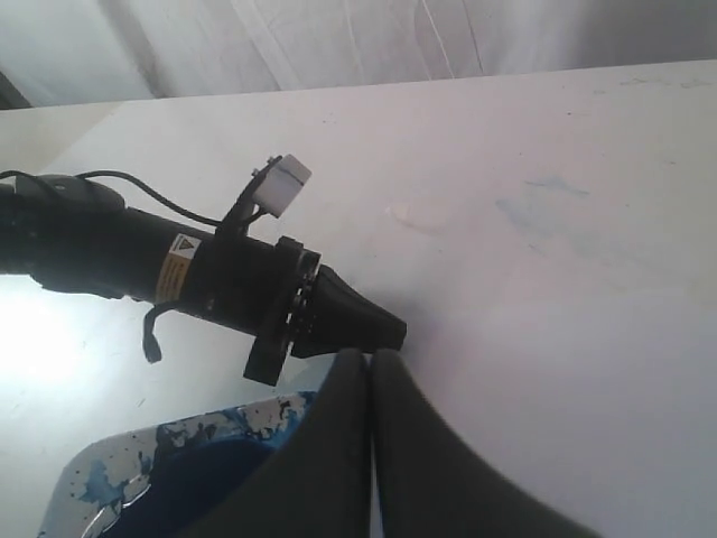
How far is the point at (94, 44) from where the picture was taken? -> 1.269 m
camera to the point at (467, 397) longer than camera to the point at (668, 454)? -> Yes
Depth of the point at (108, 356) from the viewer? -> 0.545 m
Estimate depth: the point at (62, 309). -> 0.656 m
the depth at the point at (147, 414)? -> 0.461 m
What's the depth to the point at (422, 458)? -> 0.076 m
